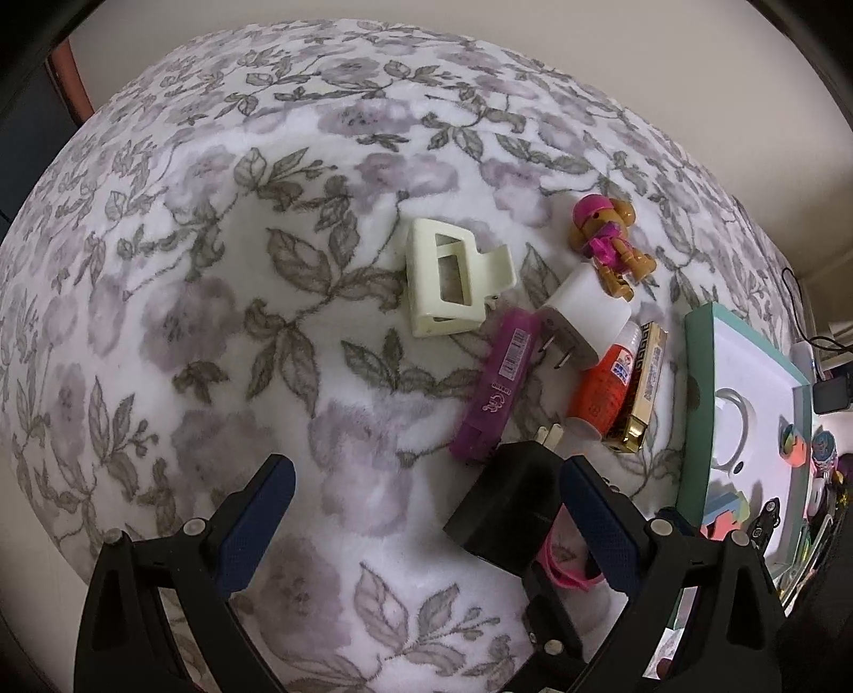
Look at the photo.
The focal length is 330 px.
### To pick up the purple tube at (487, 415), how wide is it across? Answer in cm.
1.9 centimetres

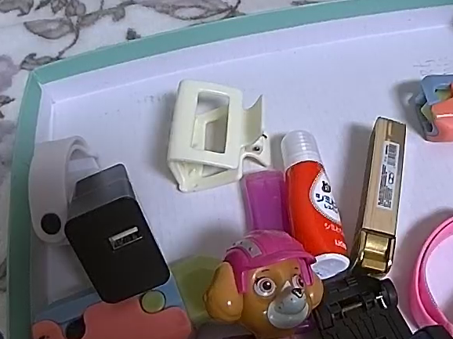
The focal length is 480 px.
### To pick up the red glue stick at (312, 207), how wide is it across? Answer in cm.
2.1 centimetres

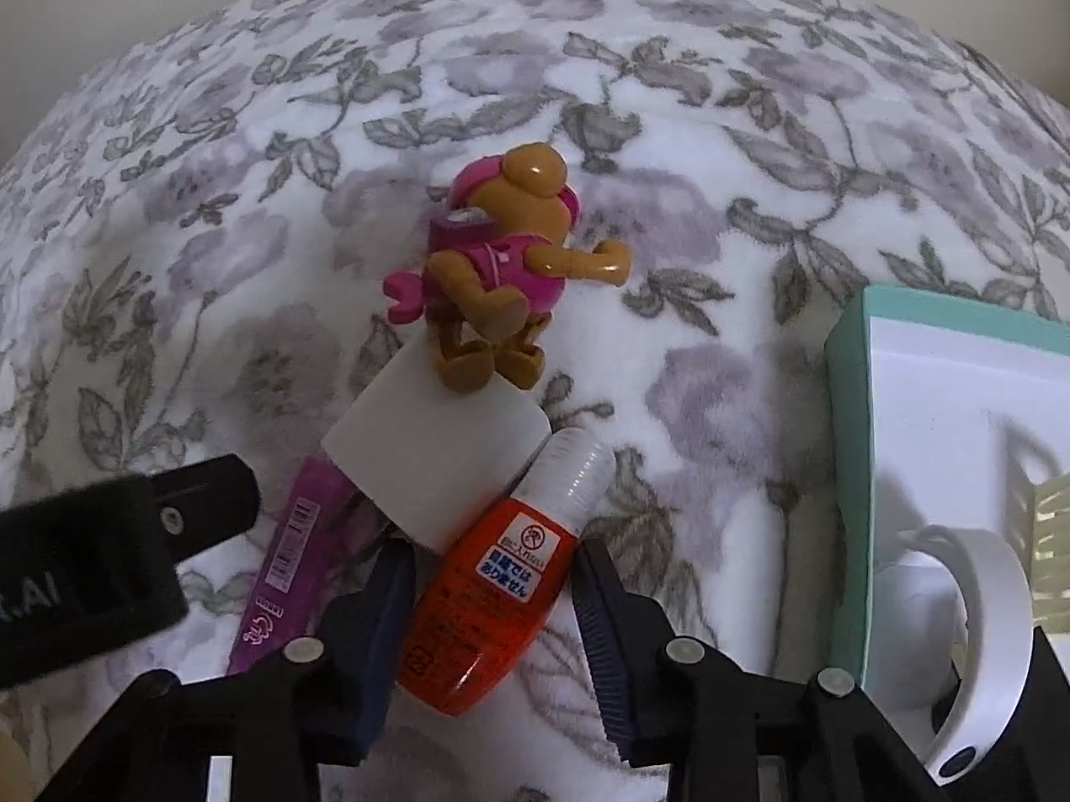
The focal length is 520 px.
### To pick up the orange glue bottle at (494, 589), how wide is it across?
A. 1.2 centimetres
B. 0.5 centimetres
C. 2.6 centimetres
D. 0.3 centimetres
C

